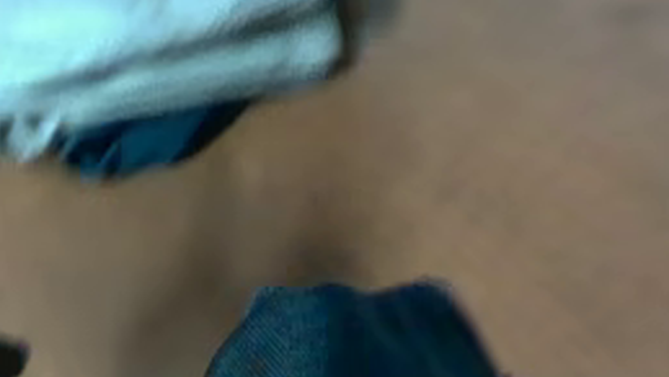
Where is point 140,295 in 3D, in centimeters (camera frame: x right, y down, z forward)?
(-12.9, 7.1, 54.5)

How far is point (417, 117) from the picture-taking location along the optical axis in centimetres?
56.6

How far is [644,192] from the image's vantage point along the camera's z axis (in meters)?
0.487

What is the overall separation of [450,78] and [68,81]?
260mm

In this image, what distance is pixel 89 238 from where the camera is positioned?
1.926 ft

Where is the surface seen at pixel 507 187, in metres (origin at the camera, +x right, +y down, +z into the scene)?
(0.103, 0.000, 0.514)

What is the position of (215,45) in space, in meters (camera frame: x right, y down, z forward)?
(-0.081, -0.096, 0.572)

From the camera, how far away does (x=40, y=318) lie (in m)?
0.557

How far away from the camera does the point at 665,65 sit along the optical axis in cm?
53.4

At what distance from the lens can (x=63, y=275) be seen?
1.882 feet

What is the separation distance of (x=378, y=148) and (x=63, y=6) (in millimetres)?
248

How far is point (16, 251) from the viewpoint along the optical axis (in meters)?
0.600

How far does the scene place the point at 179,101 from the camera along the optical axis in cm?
57.4

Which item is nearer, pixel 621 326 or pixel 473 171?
pixel 621 326

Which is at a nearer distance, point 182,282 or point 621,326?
point 621,326

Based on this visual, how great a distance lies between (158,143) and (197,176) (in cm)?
3.6

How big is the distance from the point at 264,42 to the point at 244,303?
7.14 inches

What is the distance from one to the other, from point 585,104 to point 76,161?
340mm

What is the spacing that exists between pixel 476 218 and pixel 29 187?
1.131 ft

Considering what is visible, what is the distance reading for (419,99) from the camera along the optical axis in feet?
1.883

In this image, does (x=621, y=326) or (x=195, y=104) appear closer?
(x=621, y=326)
